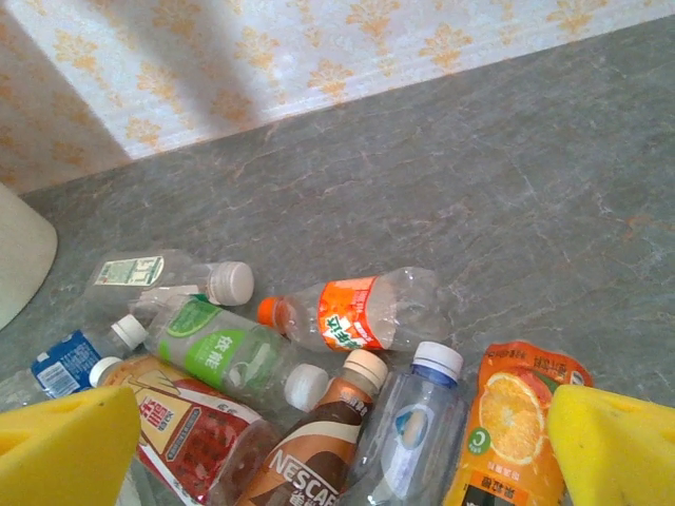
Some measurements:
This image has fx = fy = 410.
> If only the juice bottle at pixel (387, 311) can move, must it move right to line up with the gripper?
No
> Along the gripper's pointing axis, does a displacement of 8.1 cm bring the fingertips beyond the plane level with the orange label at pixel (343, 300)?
No
